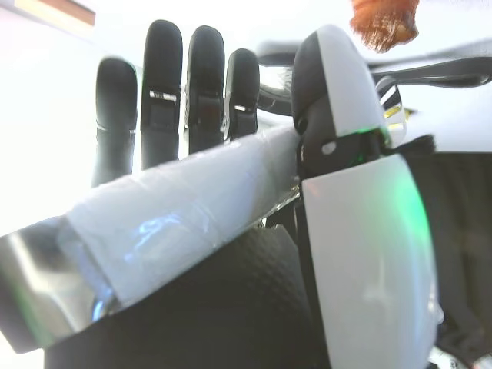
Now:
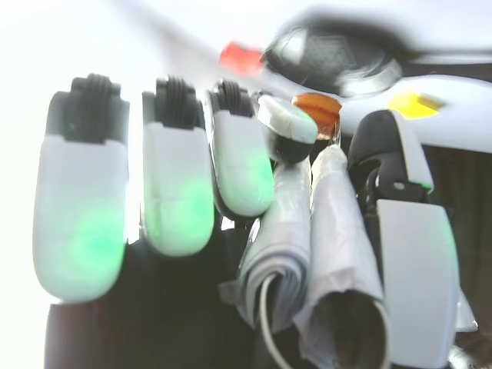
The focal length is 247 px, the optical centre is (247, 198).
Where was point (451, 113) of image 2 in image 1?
[422, 118]
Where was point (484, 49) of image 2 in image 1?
[418, 57]
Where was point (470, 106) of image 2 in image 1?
[438, 109]
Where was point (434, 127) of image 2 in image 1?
[415, 134]
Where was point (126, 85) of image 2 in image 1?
hidden
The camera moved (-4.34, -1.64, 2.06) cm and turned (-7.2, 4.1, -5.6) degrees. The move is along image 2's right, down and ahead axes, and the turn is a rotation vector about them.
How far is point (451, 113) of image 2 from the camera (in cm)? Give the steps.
In image 1: (422, 118)
Lens distortion: too large to triangulate
Estimated depth ~ 34.7 cm
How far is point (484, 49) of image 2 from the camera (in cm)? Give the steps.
In image 1: (418, 57)
Lens distortion: too large to triangulate
Estimated depth ~ 19.1 cm
